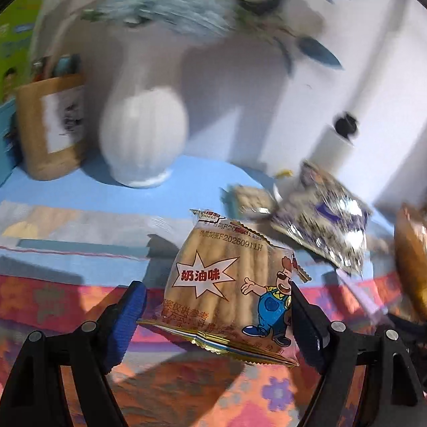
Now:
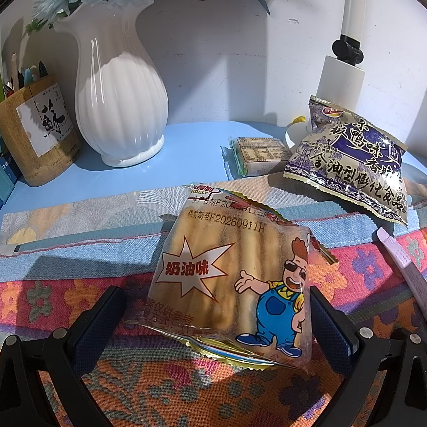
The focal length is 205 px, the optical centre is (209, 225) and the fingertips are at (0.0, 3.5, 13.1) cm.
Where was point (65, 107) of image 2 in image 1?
[86, 111]
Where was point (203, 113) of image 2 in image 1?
[207, 150]
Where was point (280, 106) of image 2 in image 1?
[272, 158]
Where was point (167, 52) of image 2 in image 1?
[194, 91]
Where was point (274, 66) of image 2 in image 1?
[279, 123]
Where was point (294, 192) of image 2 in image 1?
[278, 240]
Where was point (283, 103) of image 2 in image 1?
[276, 156]
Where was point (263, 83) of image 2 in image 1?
[265, 136]
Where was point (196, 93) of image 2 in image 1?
[206, 132]
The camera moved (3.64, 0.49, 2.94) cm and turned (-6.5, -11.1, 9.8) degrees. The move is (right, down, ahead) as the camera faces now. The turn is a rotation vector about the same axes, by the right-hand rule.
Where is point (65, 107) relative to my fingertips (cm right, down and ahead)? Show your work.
Match in image 1: (86, 111)
Lens distortion: too large to triangulate
Depth: about 17.3 cm
Right of the camera: about -17.7 cm
Down from the camera: about -14.6 cm
From the fingertips = (right, down, depth) - fingertips = (-17.7, -14.6, 17.3) - (0.0, 3.5, 13.1) = (-17.7, -18.1, 4.2) cm
Between the fingers? no
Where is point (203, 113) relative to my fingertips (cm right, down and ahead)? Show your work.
Match in image 1: (207, 150)
Lens distortion: large, but it mostly cancels out here
Corrected for the turn = (207, 150) rotated by (6.5, 11.1, -9.8) degrees = (232, 119)
Shift in x = 232 - 203 = 29 px
Pixels from centre = 232 - 209 = 23 px
Depth = (focal length * move right - pixels from centre * move ahead) / shift = (205 * 3.64 - 23 * 2.94) / 29 = (746.2 - 67.62) / 29 = 678.58 / 29 = 23.4 cm
Right of the camera: about -0.8 cm
Down from the camera: about -14.4 cm
From the fingertips = (right, down, depth) - fingertips = (-0.8, -14.4, 23.4) - (0.0, 3.5, 13.1) = (-0.8, -17.9, 10.3) cm
Between the fingers? no
